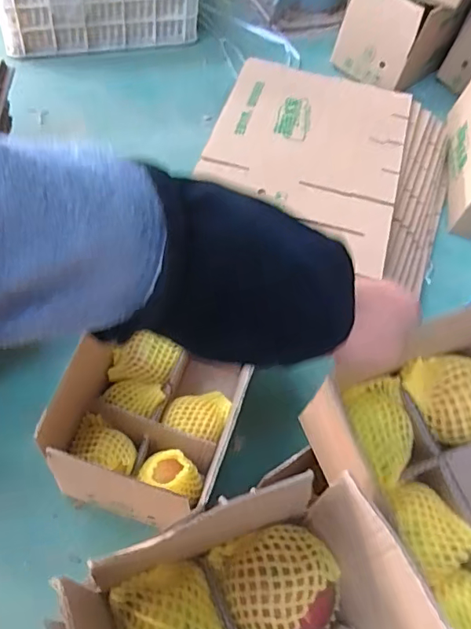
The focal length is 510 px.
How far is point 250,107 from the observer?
1.117 m

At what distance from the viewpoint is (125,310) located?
265mm

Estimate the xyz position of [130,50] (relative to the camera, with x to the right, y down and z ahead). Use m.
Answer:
(-0.280, -0.658, 1.371)

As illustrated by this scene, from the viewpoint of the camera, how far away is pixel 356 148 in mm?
1081

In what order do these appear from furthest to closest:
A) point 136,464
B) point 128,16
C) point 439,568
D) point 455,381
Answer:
point 128,16 > point 136,464 > point 455,381 > point 439,568

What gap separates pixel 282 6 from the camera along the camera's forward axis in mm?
1490

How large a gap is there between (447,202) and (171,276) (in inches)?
39.11

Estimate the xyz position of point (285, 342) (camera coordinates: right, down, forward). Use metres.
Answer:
(0.028, 0.020, 0.314)

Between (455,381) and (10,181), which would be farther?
(455,381)

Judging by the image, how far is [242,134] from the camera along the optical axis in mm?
1077

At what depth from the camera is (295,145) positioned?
1067 millimetres

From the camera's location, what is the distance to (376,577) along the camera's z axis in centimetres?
35.8

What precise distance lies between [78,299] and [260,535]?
0.278 metres

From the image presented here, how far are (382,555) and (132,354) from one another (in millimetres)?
465

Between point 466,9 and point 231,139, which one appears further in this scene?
point 466,9

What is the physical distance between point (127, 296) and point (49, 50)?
1305 mm

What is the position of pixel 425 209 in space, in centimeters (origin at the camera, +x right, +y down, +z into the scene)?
(36.4, -19.4, 108.0)

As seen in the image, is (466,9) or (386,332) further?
(466,9)

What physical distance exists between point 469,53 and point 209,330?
135.2cm

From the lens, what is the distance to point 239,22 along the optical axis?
1448 millimetres

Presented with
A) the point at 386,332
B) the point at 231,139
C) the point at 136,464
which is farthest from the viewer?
the point at 231,139

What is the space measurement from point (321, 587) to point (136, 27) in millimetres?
1371

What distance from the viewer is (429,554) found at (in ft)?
1.468
